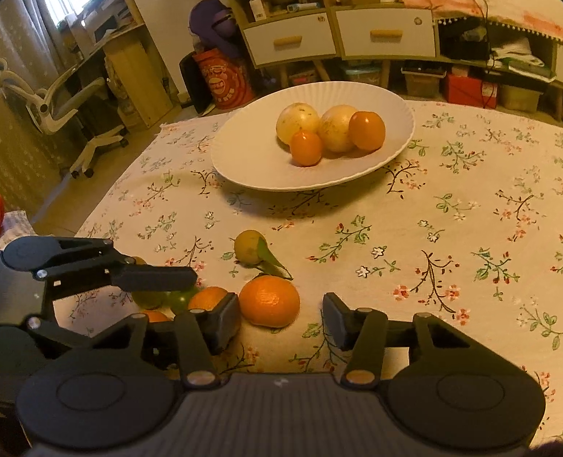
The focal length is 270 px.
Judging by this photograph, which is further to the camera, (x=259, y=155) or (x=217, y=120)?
(x=217, y=120)

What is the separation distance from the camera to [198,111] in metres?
1.314

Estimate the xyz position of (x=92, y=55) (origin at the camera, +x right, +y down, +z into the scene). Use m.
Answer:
(-1.198, -1.120, 1.135)

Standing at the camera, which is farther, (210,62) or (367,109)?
(210,62)

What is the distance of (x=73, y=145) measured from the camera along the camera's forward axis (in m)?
1.526

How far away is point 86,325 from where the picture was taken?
0.216 meters

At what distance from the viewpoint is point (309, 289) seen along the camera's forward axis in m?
0.184

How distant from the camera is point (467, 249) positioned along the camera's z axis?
161 millimetres

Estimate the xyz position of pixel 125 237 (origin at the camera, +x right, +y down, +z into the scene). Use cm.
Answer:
(-18.7, 0.9, 28.7)

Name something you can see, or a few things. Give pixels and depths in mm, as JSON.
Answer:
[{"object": "small yellow-green fruit", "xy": [250, 246], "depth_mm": 202}, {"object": "green fruits", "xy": [179, 300], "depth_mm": 181}]

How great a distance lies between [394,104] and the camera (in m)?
0.251

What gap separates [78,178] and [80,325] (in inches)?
74.62

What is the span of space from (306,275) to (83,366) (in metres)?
0.160

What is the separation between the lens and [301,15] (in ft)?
2.628

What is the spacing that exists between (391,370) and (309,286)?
3.21 inches

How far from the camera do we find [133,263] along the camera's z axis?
16.0 cm

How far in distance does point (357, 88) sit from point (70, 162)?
216.2cm

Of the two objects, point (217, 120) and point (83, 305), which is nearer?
point (83, 305)
